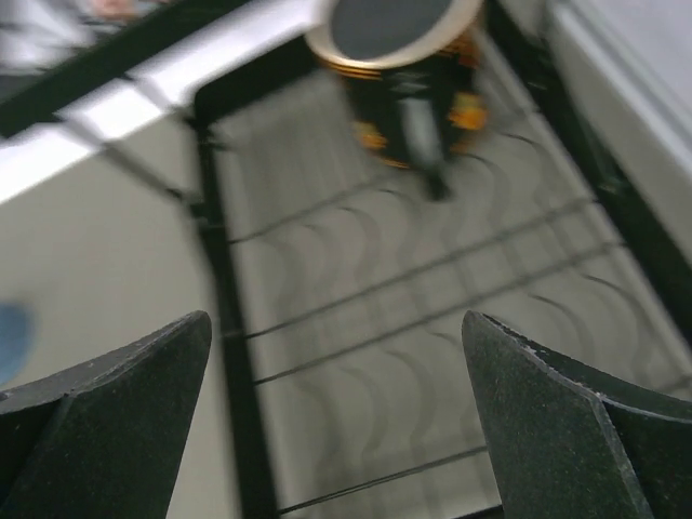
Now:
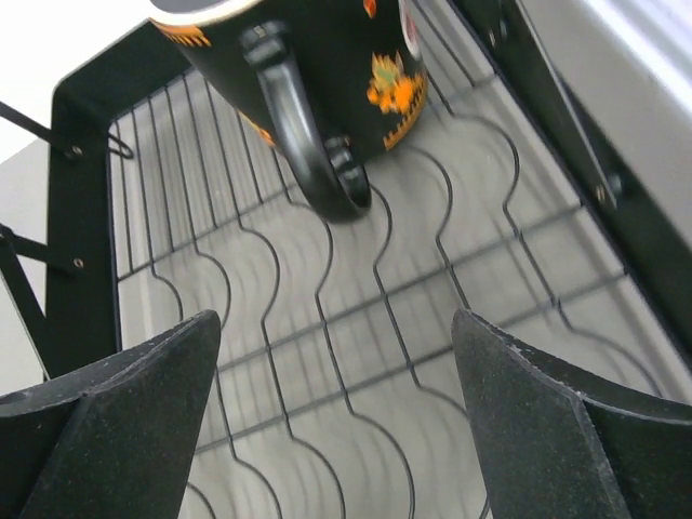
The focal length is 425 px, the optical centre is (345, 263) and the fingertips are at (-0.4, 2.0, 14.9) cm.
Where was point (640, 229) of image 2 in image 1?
[631, 213]
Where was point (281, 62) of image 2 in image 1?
[423, 95]
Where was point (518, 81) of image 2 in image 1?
[552, 115]
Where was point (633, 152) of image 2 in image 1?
[631, 169]
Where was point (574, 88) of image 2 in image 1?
[592, 125]
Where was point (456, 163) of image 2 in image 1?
[501, 167]
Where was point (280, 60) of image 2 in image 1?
[422, 94]
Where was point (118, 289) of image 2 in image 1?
[230, 249]
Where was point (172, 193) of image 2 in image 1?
[273, 178]
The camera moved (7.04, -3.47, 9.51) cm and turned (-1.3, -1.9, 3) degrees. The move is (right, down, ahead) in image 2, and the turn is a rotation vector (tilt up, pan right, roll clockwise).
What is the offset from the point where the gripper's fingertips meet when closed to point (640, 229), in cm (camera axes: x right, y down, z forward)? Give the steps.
Same point in image 1: (631, 213)
Lens distortion: small
Corrected for the turn = (631, 213) rotated by (1.3, 1.9, -3) degrees = (650, 186)
Shift in y = 186 - 229 = -43 px
Pixels from centre = 186 - 263 = -77 px
Depth = (focal length * move down - pixels from centre * move ahead) / shift = (425 * (-3.47) - (-77) * 9.51) / (-43) = (-1474.75 - (-732.27)) / (-43) = -742.48 / (-43) = 17.3 cm
Right of the camera ~ 12.2 cm
Down from the camera ~ -1.4 cm
Offset = (right, down, depth) - fingertips = (12.2, -1.4, 17.3) - (-0.4, 2.0, 14.9) = (12.6, -3.4, 2.4) cm
Is that point where the fingertips would close? no
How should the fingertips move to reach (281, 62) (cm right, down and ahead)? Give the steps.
Same point in image 1: (423, 95)
Lens distortion: small
Corrected for the turn = (423, 95) rotated by (1.3, 1.9, -3) degrees = (429, 78)
Shift in x = 429 - 281 = 148 px
Pixels from centre = 429 - 345 = 84 px
Depth = (focal length * move right - pixels from centre * move ahead) / shift = (425 * 7.04 - 84 * 9.51) / 148 = (2992 - 798.84) / 148 = 2193.16 / 148 = 14.8 cm
Right of the camera = (x - centre x) * depth / focal length = (281 - 345) * 14.8 / 425 = -2.2 cm
Down from the camera = (y - centre y) * depth / focal length = (62 - 263) * 14.8 / 425 = -7.0 cm
Offset = (right, down, depth) - fingertips = (-2.2, -7.0, 14.8) - (-0.4, 2.0, 14.9) = (-1.8, -9.0, -0.1) cm
Is that point where the fingertips would close? no
